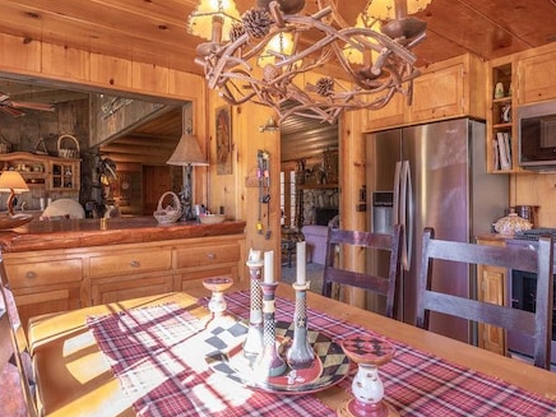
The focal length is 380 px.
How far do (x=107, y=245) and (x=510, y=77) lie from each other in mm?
3114

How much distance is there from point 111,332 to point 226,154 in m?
2.02

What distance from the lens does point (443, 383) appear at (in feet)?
3.10

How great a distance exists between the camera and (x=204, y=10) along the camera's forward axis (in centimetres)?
125

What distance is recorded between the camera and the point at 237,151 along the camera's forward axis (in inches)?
120

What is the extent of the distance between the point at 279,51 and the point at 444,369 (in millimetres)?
1222

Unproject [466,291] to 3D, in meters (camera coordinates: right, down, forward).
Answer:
(1.34, 0.59, 2.71)

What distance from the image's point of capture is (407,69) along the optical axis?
3.53 ft

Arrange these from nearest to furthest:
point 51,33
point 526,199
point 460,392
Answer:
1. point 460,392
2. point 51,33
3. point 526,199

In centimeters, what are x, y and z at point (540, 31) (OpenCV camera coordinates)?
(163, -111, 229)

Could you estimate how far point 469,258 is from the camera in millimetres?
1347

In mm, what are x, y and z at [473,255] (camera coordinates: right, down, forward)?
(692, 165, 1339)

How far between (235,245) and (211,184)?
2.20ft

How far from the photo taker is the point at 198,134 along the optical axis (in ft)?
10.6

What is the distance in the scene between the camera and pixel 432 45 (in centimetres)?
257

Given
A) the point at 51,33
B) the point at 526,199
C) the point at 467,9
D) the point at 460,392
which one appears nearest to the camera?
the point at 460,392

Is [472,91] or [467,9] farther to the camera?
[472,91]

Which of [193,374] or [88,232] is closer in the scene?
[193,374]

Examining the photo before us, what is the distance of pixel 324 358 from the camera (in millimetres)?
1069

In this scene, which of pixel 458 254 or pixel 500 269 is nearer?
pixel 458 254

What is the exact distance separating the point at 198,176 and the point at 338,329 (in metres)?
2.35

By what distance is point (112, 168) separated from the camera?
8.41 metres

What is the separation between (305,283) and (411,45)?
67cm
